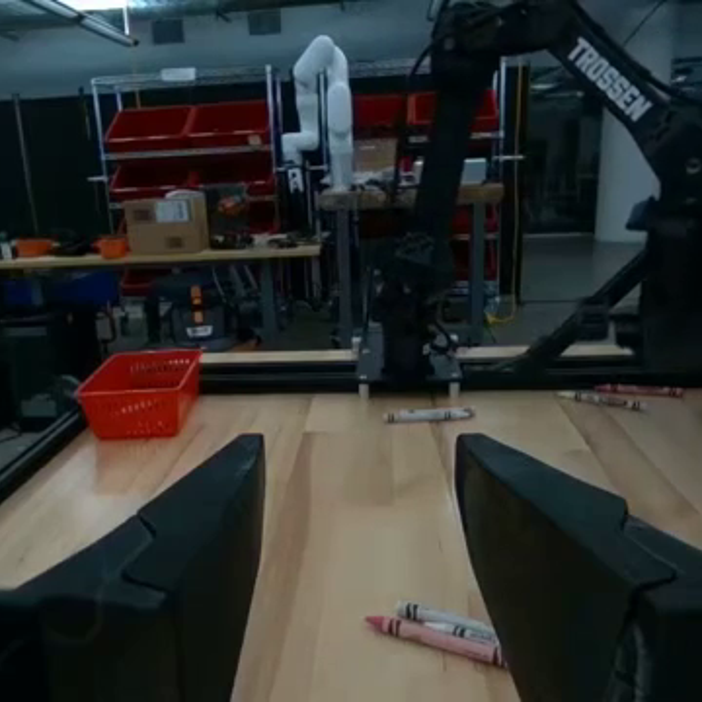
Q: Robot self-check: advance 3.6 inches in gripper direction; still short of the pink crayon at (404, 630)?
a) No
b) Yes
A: b)
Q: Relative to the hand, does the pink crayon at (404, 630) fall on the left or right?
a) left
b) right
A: b)
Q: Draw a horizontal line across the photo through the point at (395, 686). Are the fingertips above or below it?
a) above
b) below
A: a)
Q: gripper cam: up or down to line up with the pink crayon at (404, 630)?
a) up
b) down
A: b)
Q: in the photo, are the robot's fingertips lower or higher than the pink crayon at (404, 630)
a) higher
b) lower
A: a)
